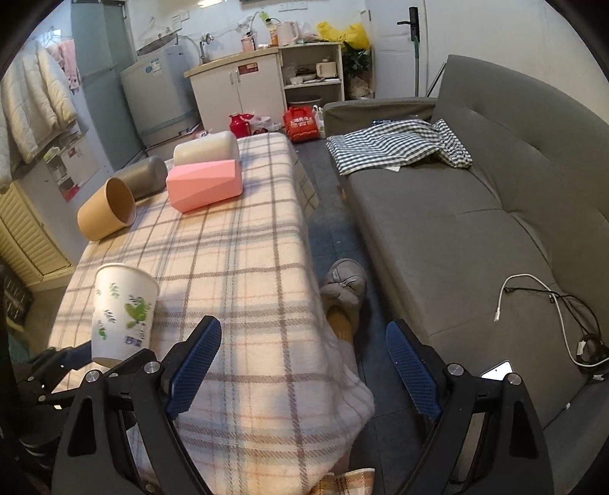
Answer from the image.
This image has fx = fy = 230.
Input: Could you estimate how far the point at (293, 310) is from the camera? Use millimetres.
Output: 188 millimetres.
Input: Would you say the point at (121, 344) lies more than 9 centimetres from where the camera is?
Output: Yes.
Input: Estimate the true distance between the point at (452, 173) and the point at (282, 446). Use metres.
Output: 0.868 metres.
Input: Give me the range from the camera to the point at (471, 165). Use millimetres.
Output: 658 millimetres.
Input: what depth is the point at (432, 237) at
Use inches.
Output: 19.2 inches.
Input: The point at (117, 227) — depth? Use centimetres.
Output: 28.5 centimetres.
